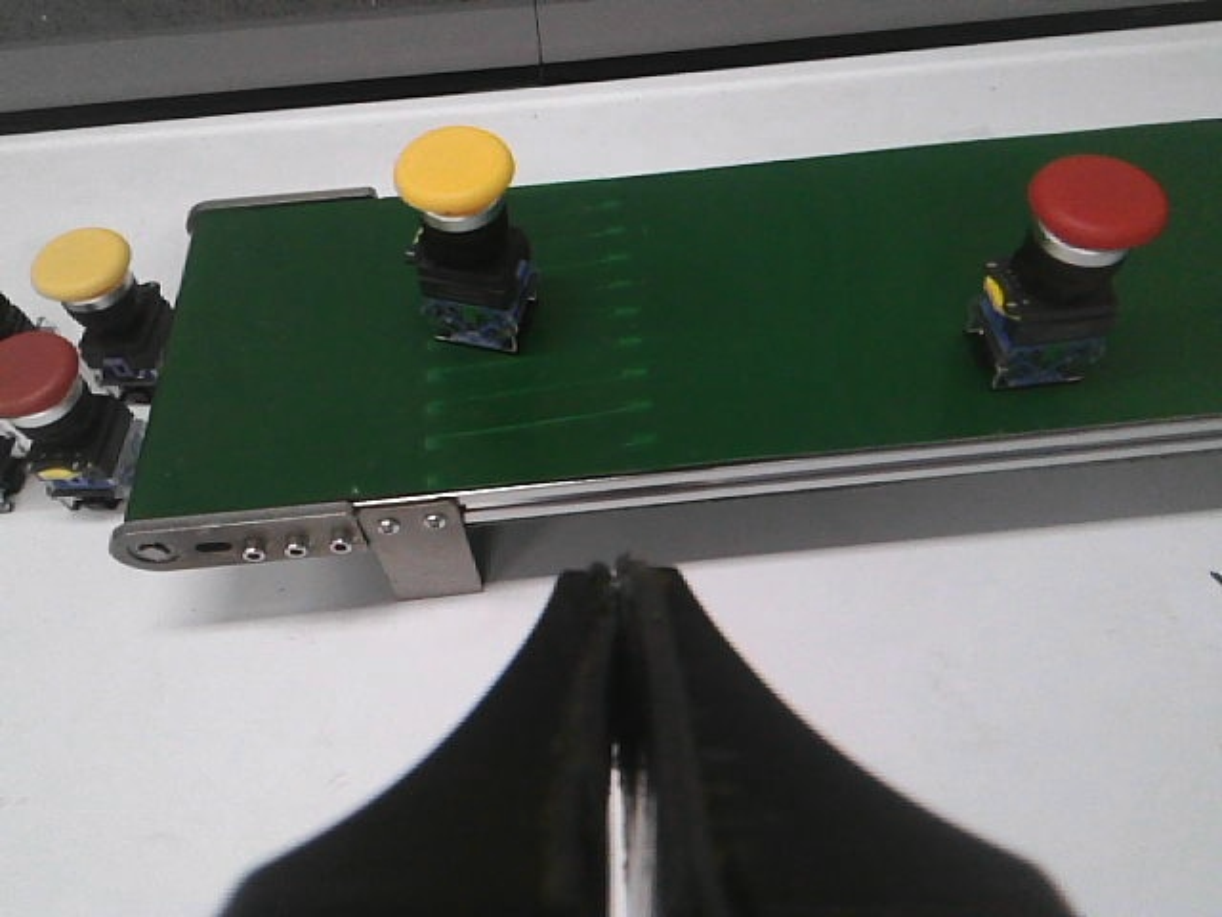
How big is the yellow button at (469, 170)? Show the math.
True size ~ 3.7 cm
Edge pixels: (396, 170), (512, 170)
Size in the image = 512 - 396 = 116 px
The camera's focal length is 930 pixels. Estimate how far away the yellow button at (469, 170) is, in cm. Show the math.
Depth = focal length * true size / size in the image = 930 * 3.7 / 116 = 29.7 cm
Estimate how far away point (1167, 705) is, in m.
0.332
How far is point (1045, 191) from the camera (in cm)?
29.2
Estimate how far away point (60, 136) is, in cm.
53.3
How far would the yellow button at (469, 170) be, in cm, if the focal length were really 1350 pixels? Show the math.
Depth = focal length * true size / size in the image = 1350 * 3.7 / 116 = 43.1 cm
